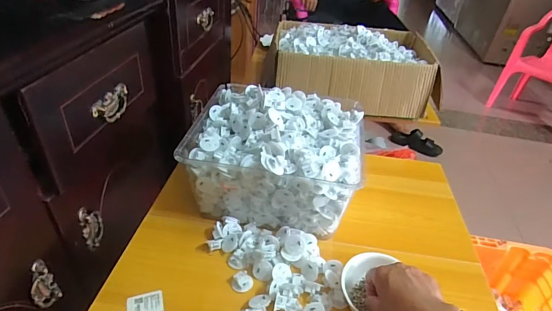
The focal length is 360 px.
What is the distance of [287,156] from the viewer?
0.560 meters

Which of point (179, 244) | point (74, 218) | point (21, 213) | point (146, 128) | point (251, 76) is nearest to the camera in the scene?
point (21, 213)

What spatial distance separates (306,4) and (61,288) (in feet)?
4.513

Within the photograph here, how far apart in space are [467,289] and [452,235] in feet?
0.360

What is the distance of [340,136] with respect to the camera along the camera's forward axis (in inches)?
25.84

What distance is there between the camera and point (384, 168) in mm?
782

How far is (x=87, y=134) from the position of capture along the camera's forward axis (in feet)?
1.688

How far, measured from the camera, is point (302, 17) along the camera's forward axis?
4.981ft

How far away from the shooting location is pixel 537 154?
1664mm

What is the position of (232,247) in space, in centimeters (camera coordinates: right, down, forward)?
(-7.1, 15.2, 59.1)

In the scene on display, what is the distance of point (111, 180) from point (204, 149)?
0.177 metres

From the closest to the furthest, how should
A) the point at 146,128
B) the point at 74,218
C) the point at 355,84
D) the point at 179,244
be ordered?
the point at 74,218, the point at 179,244, the point at 146,128, the point at 355,84

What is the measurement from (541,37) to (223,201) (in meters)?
2.330

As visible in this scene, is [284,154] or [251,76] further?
[251,76]

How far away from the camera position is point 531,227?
171.4 cm

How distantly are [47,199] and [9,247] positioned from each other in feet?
0.241

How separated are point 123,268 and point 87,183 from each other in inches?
5.68

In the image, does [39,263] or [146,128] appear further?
[146,128]

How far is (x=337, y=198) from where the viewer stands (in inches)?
23.05

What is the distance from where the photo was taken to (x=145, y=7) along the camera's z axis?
1.863 feet

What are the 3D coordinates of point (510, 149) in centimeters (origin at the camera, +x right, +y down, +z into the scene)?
(112.7, -2.7, 171.2)

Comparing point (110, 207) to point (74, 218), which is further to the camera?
point (110, 207)

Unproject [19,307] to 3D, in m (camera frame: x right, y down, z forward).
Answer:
(-0.339, 0.201, 0.471)
